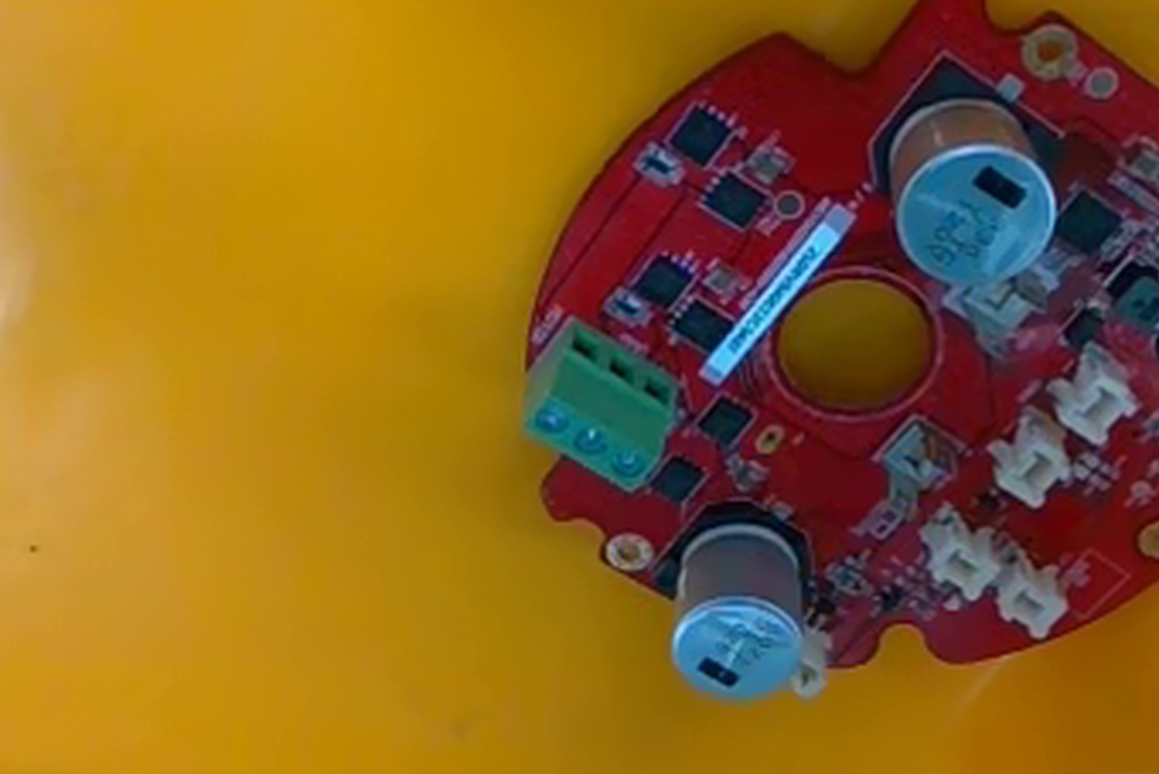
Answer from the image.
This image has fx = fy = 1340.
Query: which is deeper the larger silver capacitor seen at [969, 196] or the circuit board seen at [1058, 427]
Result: The circuit board
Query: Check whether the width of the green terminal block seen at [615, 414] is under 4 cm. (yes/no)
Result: Yes
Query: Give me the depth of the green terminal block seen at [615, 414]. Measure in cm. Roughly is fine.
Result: About 15 cm
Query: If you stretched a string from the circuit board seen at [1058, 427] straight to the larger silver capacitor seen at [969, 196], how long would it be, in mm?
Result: About 42 mm
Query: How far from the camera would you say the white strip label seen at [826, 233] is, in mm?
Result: About 155 mm
